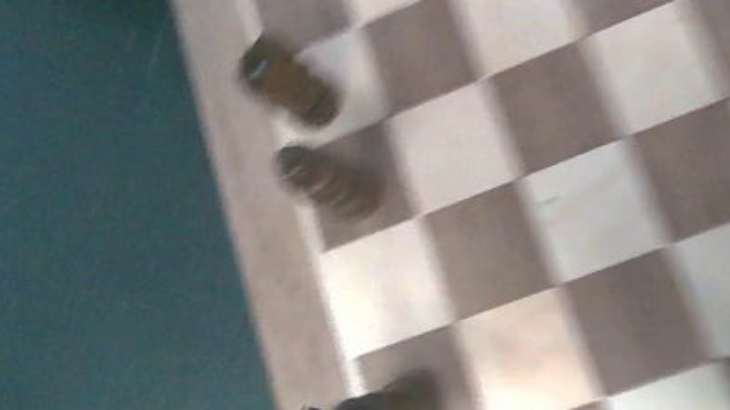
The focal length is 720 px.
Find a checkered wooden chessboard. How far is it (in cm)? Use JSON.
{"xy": [690, 67], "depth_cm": 19.0}
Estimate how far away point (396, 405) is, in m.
0.166
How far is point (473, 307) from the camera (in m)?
0.192
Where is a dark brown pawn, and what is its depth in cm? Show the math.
Location: (273, 72)
Edge pixels: (273, 102), (306, 67)
Size in the image = sqrt((306 - 273)^2 + (102 - 67)^2) = 48 px
Physical size: about 1.2 cm
Depth = focal length * physical size / size in the image = 720 * 1.2 / 48 = 18.0 cm
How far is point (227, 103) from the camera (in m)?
0.219
